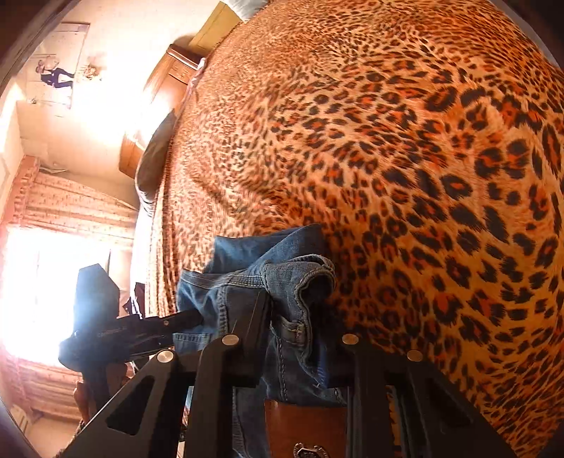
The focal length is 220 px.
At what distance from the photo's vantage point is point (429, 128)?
11.4cm

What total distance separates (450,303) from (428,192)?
0.068 meters

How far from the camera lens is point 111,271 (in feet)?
6.924

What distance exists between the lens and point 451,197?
0.100 metres

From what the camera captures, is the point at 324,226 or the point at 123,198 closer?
the point at 324,226

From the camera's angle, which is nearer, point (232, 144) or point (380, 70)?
point (380, 70)

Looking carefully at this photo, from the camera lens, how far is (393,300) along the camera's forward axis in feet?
0.386

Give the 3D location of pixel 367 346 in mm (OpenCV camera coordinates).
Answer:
(31, 40, 72)

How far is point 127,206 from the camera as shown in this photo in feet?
7.697

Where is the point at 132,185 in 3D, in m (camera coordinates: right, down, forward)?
(-2.137, -0.775, 2.405)

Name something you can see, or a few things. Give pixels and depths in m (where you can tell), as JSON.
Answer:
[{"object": "bright window", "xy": [53, 282]}, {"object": "leopard bedspread", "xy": [388, 159]}, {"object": "pants", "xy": [282, 282], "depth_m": 0.108}, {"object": "dark pillow", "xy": [155, 159], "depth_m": 0.708}, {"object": "wooden headboard", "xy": [169, 78]}]

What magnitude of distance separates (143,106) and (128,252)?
183.0 cm

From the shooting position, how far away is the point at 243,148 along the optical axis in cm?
29.7

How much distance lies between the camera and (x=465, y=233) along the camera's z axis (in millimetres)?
92

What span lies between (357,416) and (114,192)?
325.2 centimetres

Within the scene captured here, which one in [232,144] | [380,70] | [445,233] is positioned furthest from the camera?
[232,144]

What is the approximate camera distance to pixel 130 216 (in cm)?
237.0

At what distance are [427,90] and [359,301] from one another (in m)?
0.176
